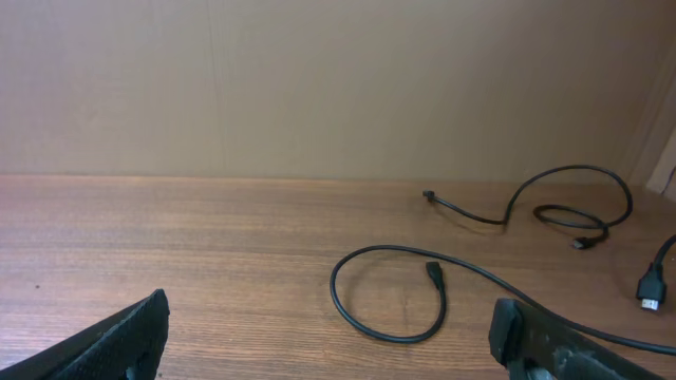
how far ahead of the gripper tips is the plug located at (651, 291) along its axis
209 millimetres

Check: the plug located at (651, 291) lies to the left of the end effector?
no

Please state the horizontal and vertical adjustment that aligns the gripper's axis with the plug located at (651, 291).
right: 329 millimetres and down: 174 millimetres

